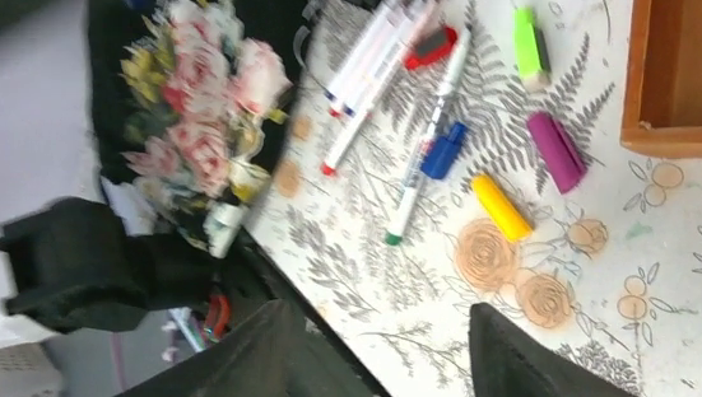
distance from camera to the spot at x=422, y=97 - 332 millimetres.
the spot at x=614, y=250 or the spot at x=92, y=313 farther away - The spot at x=92, y=313.
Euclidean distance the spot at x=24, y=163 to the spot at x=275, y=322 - 649 millimetres.
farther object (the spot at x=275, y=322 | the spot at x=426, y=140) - The spot at x=426, y=140.
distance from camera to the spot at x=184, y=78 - 437 millimetres.
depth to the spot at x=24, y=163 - 663 millimetres.
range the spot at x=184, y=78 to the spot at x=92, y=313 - 186 millimetres.
